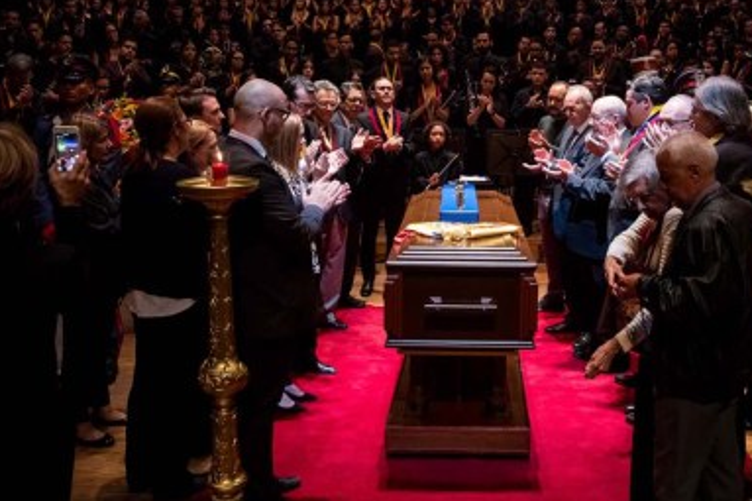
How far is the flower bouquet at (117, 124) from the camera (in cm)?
577.3
